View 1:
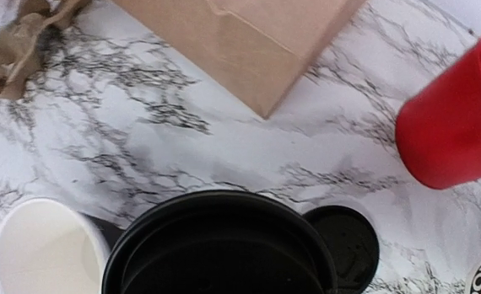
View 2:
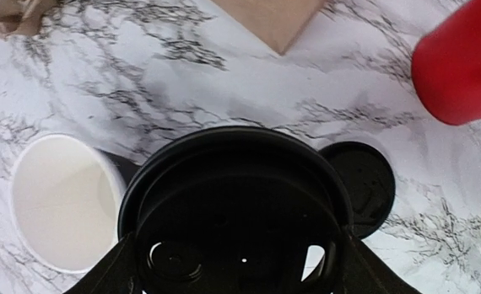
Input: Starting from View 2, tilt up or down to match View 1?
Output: Up.
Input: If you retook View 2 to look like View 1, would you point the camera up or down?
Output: Up.
